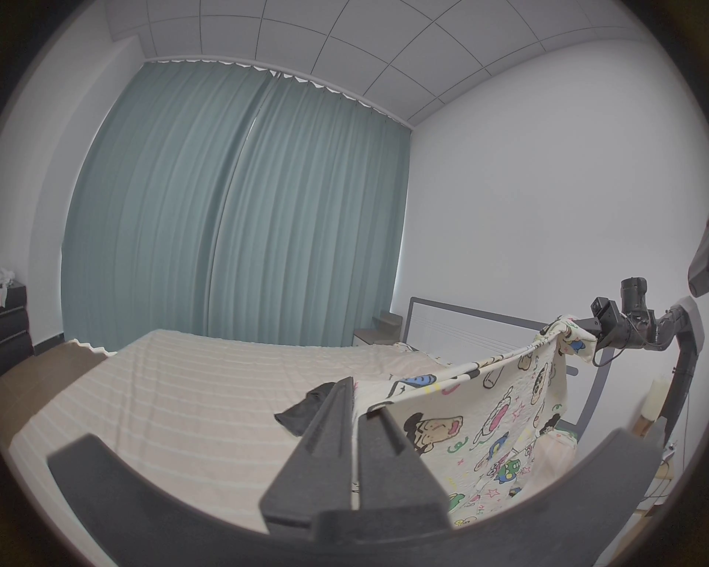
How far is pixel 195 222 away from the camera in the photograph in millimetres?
1149

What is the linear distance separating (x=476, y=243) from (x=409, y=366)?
3.082ft

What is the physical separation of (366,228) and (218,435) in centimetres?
180.3

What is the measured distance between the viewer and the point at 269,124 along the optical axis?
129.6 centimetres

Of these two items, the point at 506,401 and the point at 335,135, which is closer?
the point at 506,401

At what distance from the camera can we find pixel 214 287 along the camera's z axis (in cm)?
125.4

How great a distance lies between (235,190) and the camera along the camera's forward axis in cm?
125.9

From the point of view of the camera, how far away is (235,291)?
1336mm

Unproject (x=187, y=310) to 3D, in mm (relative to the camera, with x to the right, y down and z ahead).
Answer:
(-1277, 207, 1168)

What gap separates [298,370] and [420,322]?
1057mm

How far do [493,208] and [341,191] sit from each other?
1.264 m

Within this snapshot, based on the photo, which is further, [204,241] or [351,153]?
[351,153]

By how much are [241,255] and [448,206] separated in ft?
5.667

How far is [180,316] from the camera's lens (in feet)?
3.756

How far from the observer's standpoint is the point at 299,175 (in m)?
1.478

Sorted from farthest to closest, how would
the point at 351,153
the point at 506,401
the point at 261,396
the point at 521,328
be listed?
the point at 351,153, the point at 521,328, the point at 261,396, the point at 506,401

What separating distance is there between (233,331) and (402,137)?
8.842 feet

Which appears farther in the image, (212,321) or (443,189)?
(443,189)

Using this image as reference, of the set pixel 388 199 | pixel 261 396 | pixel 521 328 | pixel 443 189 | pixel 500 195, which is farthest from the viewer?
pixel 388 199

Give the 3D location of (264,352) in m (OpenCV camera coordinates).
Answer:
(-0.558, 0.430, 1.084)

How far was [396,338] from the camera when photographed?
1775mm

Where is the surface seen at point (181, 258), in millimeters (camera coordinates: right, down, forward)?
(-1297, -190, 1125)

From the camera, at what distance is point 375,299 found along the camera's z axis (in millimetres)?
1938
